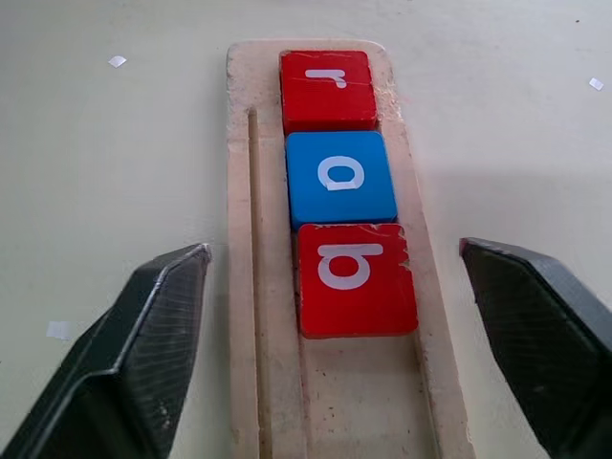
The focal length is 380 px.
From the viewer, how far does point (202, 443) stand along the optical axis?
0.094 metres

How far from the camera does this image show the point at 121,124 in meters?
0.128

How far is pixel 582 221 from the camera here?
0.125 metres

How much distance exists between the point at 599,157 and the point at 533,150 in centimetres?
2.4

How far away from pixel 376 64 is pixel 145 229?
0.334 ft

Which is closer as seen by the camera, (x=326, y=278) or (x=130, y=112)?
(x=326, y=278)

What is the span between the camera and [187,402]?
97 mm

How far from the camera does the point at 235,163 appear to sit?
0.120 meters

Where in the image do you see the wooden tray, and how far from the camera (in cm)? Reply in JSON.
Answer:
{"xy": [256, 240], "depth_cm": 11.2}

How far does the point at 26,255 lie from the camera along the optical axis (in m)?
0.109

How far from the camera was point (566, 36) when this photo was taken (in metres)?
0.158

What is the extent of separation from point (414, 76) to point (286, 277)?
3.78 inches

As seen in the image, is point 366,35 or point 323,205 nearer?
point 323,205

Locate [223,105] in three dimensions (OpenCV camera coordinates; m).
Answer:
(-0.028, -0.044, 0.134)

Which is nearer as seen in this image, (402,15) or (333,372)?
(333,372)

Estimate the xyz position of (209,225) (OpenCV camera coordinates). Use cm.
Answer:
(-2.8, -0.1, 11.6)

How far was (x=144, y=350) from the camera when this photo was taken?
0.199ft

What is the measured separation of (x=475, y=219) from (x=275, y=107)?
77 mm
